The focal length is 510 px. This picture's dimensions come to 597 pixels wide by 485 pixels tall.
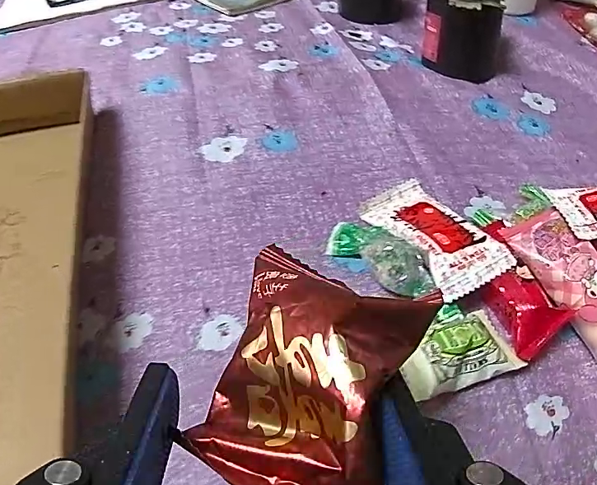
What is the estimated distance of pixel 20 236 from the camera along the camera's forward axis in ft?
0.77

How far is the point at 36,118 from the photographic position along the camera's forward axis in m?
0.29

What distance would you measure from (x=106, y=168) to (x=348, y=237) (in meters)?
0.15

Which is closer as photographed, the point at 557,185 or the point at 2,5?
the point at 557,185

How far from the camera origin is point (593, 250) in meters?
0.21

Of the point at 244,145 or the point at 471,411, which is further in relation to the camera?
the point at 244,145

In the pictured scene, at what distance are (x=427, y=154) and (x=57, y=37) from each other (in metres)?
0.34

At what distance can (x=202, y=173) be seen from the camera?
273 mm

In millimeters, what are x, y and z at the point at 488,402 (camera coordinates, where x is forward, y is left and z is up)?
(188, -78, -64)

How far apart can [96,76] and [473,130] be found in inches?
10.66

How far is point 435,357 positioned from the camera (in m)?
0.18

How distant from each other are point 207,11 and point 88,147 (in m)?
0.23

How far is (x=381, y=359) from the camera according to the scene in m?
0.10

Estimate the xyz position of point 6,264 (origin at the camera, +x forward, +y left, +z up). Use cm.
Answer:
(22.2, 14.5, -1.1)

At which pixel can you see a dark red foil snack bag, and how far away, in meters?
[307,392], 0.102 meters

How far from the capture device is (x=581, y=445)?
0.17 m

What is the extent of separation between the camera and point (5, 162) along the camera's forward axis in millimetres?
273

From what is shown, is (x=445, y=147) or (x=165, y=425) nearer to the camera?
(x=165, y=425)
